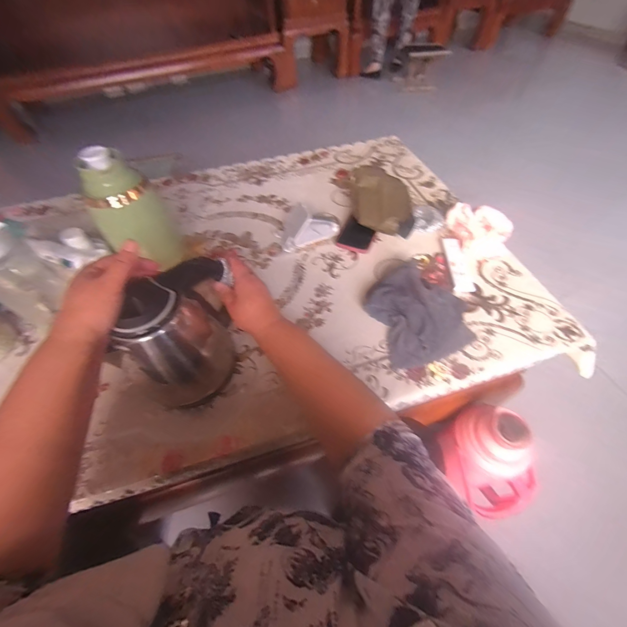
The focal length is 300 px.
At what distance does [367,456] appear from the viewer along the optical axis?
1.006 feet

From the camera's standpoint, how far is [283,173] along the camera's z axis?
33.37 inches

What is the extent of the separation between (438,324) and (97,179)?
2.058 ft

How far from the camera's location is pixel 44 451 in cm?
28.8

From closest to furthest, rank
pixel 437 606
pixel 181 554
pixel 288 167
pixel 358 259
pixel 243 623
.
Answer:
1. pixel 437 606
2. pixel 243 623
3. pixel 181 554
4. pixel 358 259
5. pixel 288 167

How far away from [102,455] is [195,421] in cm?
13.8

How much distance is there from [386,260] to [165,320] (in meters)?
0.457

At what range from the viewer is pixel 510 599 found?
0.532 ft

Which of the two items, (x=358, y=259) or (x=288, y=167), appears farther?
(x=288, y=167)

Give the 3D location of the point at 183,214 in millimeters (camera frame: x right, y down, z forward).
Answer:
(-328, -250, 755)

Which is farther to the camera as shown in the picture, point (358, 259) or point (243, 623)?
point (358, 259)

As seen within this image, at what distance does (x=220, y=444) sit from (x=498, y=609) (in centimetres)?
37.5

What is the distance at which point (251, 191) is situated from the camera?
2.654 ft

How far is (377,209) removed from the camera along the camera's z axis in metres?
0.648

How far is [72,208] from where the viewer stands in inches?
31.93

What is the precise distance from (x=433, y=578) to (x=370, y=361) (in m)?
0.349

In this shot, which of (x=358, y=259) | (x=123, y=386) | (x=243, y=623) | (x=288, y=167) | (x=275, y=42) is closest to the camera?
(x=243, y=623)

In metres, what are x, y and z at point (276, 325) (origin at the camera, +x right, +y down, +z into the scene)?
(-0.050, 0.017, 0.413)

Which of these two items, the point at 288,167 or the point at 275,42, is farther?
the point at 275,42

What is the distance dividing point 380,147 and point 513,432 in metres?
0.834

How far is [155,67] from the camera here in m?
2.001

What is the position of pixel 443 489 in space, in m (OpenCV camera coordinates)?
(0.113, 0.154, 0.262)

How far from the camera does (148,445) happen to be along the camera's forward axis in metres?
0.449
